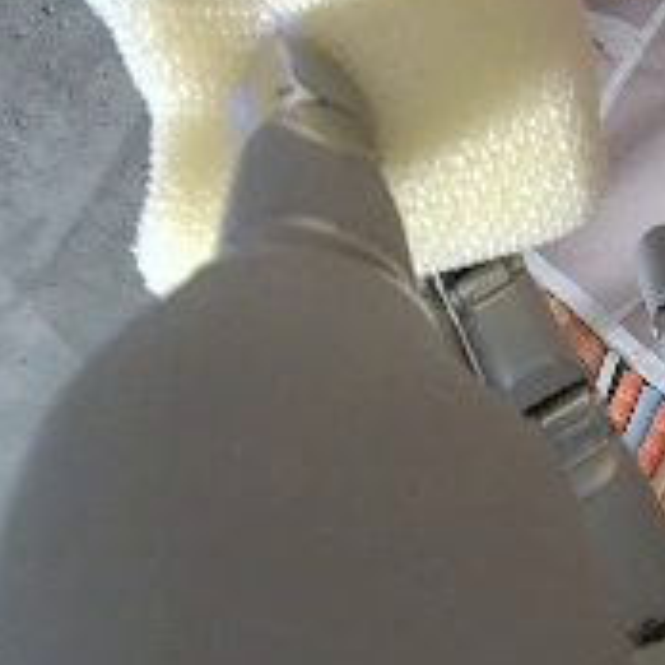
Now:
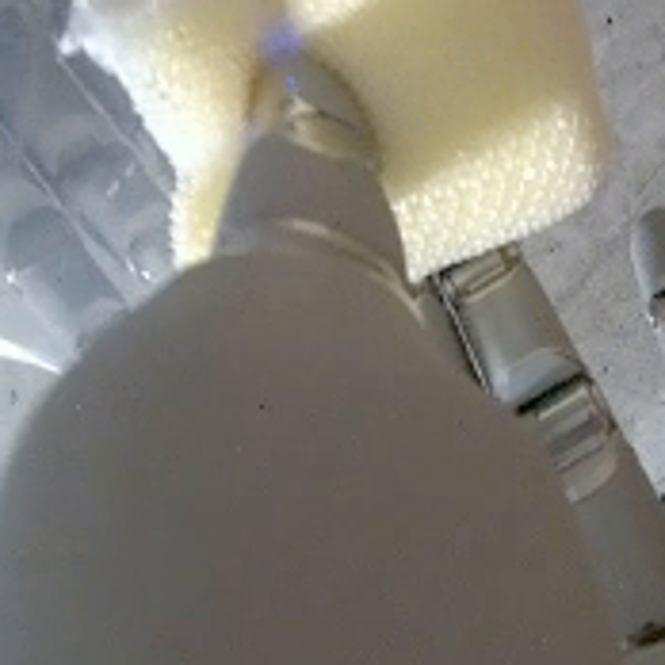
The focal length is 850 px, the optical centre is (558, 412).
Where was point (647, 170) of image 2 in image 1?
out of view
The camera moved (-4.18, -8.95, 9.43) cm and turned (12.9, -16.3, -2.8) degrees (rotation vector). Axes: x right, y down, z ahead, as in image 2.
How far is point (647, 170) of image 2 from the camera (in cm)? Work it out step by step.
In image 1: out of view, so can't triangulate
Depth by eye ≈ 80.5 cm
